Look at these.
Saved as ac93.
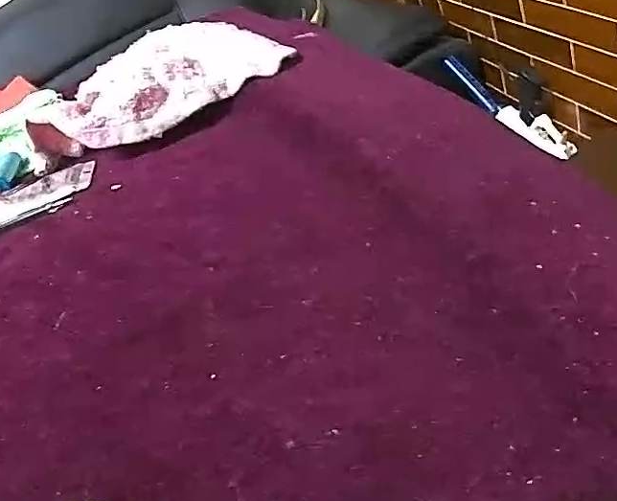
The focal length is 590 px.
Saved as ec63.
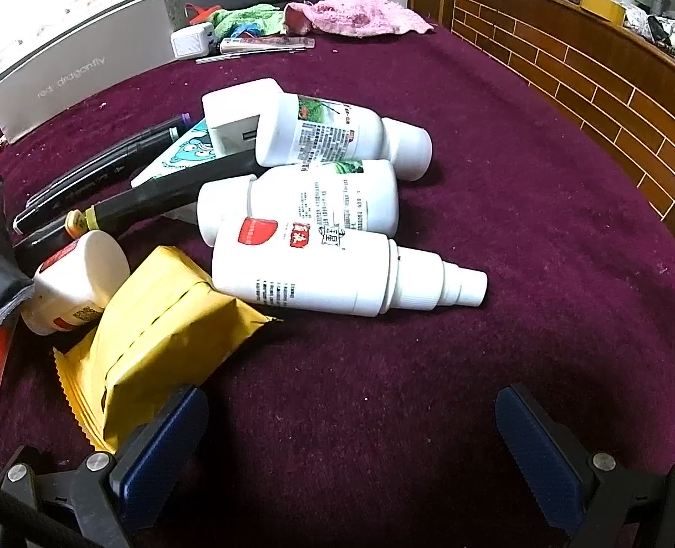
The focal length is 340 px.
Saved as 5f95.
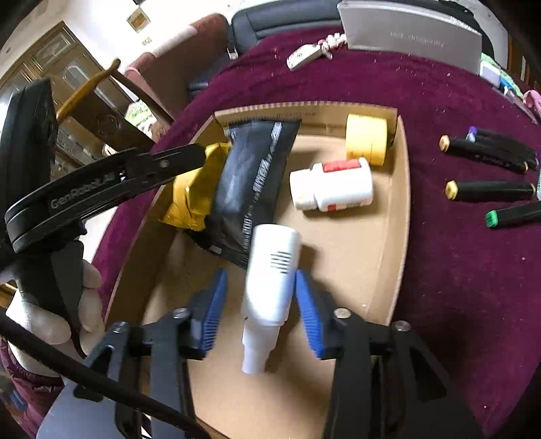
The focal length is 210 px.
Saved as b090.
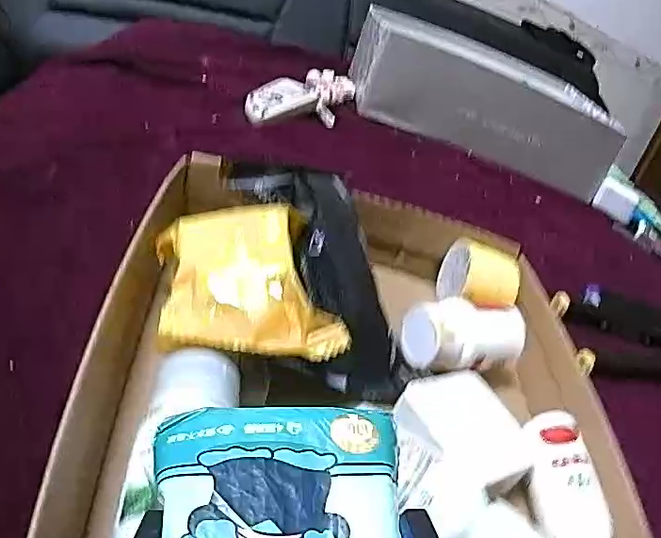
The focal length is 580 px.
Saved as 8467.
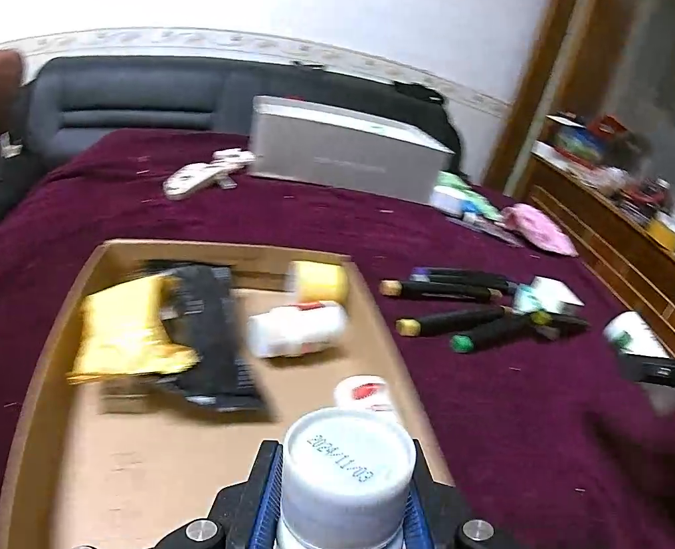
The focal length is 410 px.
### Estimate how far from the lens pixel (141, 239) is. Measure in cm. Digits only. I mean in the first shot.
25.5

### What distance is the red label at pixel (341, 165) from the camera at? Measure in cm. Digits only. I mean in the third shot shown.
12.5

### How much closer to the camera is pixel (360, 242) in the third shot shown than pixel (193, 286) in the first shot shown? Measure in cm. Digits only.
8.2

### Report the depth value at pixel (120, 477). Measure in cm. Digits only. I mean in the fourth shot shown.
16.5

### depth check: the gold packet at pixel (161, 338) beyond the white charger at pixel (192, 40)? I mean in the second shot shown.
No.

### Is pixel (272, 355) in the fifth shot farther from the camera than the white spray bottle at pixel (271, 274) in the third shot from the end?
Yes.

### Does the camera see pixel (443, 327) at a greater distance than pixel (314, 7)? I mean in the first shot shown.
No.

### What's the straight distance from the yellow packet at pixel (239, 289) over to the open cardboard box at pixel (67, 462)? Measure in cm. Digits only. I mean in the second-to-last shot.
8.6

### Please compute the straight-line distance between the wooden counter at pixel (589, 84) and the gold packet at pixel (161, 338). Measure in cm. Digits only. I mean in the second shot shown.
87.6

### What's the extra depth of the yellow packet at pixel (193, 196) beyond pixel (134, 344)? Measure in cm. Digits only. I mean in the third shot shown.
8.9

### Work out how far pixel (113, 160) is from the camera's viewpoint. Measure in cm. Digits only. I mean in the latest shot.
49.3

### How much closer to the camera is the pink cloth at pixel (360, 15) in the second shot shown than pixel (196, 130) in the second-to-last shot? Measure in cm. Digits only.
11.7

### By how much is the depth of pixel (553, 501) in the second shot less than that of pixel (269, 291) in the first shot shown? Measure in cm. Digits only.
14.2

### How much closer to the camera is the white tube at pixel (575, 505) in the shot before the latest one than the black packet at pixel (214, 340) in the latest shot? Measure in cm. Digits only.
3.6

